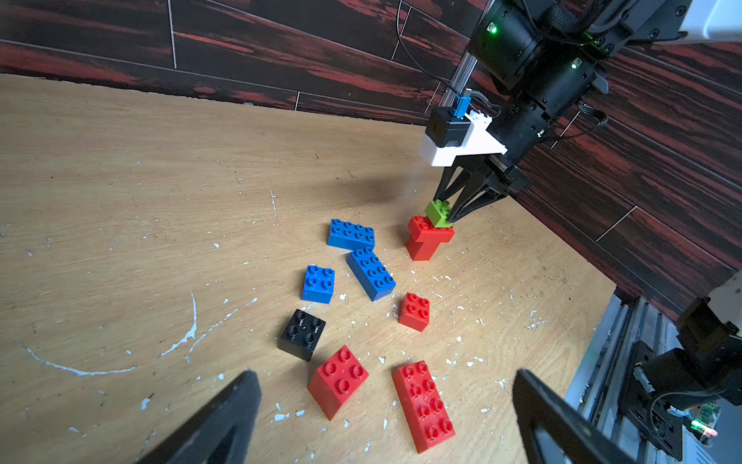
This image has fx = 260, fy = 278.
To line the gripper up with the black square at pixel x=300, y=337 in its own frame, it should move 6.8 cm to the left and 9.4 cm down.
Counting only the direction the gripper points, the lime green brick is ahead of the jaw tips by 25.9 cm.
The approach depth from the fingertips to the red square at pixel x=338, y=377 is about 7.2 cm.
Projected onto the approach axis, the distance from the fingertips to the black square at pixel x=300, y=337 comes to 10.5 cm.
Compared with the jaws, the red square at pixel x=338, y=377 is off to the left.
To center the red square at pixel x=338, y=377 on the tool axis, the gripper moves 3.0 cm to the left and 10.0 cm down.
